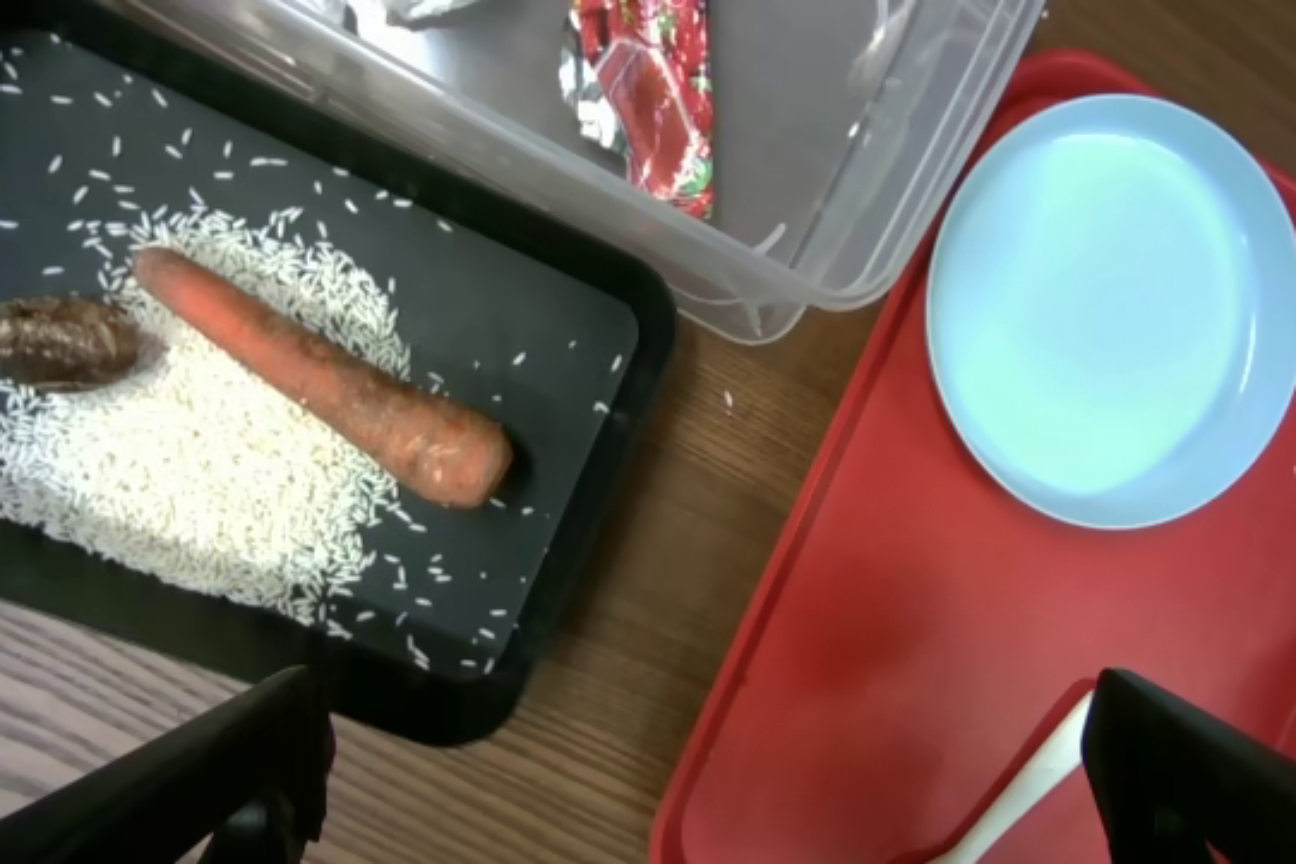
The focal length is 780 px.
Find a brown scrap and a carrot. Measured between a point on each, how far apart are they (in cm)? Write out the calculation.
Brown scrap: at (54, 342), depth ≈ 24.8 cm
Carrot: at (330, 382), depth ≈ 26.7 cm
Difference in the image plane ≈ 8.1 cm
Depth difference = 26.7 − 24.8 = 1.9 cm
Distance = √(difference in the image plane² + depth difference²) = √(8.1² + 1.9²) = 8.3 cm
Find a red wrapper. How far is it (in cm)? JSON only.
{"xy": [654, 87], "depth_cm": 29.4}
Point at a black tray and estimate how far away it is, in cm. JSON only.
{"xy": [555, 610], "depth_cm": 29.9}
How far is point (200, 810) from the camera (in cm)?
7.2
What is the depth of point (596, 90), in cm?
29.4
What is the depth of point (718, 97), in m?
0.31
